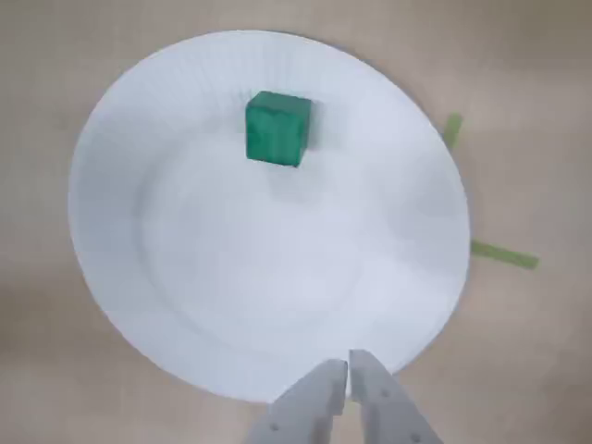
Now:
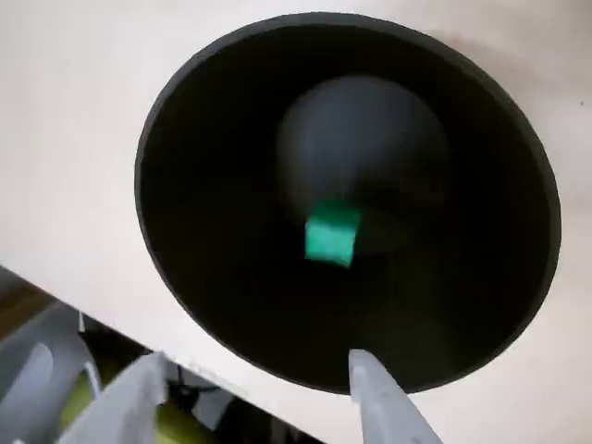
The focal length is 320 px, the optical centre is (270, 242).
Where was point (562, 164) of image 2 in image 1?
out of view
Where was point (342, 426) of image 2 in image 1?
out of view
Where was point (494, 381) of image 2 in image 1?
out of view
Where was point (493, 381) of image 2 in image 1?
out of view
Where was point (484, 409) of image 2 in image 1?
out of view
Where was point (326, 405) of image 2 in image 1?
out of view
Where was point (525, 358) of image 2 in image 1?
out of view
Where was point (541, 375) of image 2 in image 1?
out of view
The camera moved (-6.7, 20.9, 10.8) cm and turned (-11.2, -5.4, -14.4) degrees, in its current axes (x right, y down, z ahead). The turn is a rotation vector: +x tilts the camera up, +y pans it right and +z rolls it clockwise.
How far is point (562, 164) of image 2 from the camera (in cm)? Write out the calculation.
In image 1: out of view, so can't triangulate
Estimated depth: about 17.1 cm
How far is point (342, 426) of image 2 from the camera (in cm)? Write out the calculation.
In image 1: out of view, so can't triangulate
Estimated depth: about 33.3 cm
